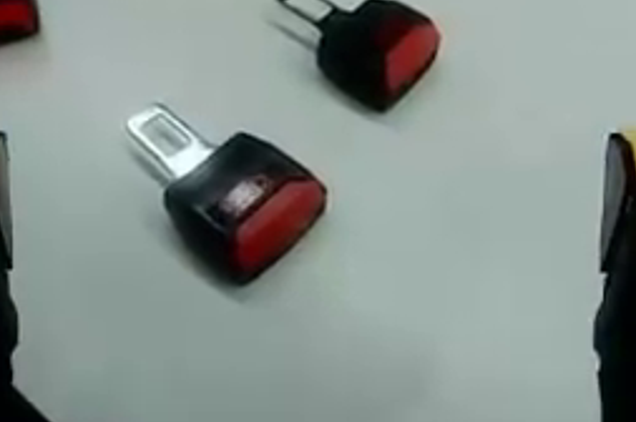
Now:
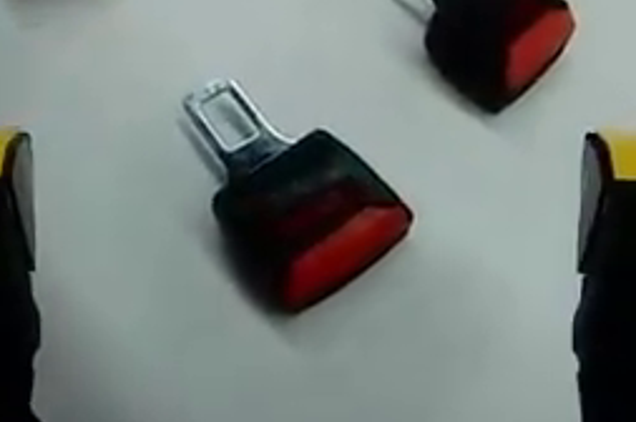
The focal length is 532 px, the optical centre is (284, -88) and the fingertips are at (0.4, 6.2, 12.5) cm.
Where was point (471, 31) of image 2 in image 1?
[354, 51]
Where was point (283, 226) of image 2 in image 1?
[225, 208]
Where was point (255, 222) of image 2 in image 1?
[201, 207]
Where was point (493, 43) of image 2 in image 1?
[374, 58]
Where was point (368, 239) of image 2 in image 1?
[295, 211]
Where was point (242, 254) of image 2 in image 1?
[193, 239]
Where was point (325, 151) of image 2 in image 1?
[248, 149]
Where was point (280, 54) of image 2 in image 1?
[198, 82]
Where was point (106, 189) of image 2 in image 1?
[68, 203]
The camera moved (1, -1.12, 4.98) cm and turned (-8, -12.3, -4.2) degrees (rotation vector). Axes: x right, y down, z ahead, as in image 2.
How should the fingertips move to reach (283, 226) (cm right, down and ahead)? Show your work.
In image 1: (225, 208)
Lens distortion: significant, but it mostly cancels in the depth
With the camera's turn undone = (225, 208) rotated by (8, 12.3, 4.2) degrees = (322, 115)
Disparity in y = 115 − 226 = -111 px
Pixels from centre = 115 − (-88) = 203 px
Depth = (focal length × move down − pixels from centre × move ahead) / disparity = (532 × (-1.12) − 203 × 4.98) / (-111) = (-595.84 − 1010.94) / (-111) = -1606.78 / (-111) = 14.5 cm
Right of the camera ≈ 0.0 cm
Down from the camera ≈ 9.8 cm
From the fingertips = (right, down, depth) − fingertips = (0.0, 9.8, 14.5) − (0.4, 6.2, 12.5) = (-0.4, 3.6, 2.0) cm
Between the fingers? no
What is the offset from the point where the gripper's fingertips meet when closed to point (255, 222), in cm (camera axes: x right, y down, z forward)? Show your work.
In image 1: (201, 207)
Lens distortion: significant, but it mostly cancels in the depth
With the camera's turn undone = (201, 207) rotated by (8, 12.3, 4.2) degrees = (300, 111)
Disparity in y = 111 − 222 = -111 px
Pixels from centre = 111 − (-88) = 199 px
Depth = (focal length × move down − pixels from centre × move ahead) / disparity = (532 × (-1.12) − 199 × 4.98) / (-111) = (-595.84 − 991.02) / (-111) = -1586.86 / (-111) = 14.3 cm
Right of the camera ≈ -0.9 cm
Down from the camera ≈ 9.5 cm
From the fingertips = (right, down, depth) − fingertips = (-0.9, 9.5, 14.3) − (0.4, 6.2, 12.5) = (-1.3, 3.3, 1.8) cm
Between the fingers? no
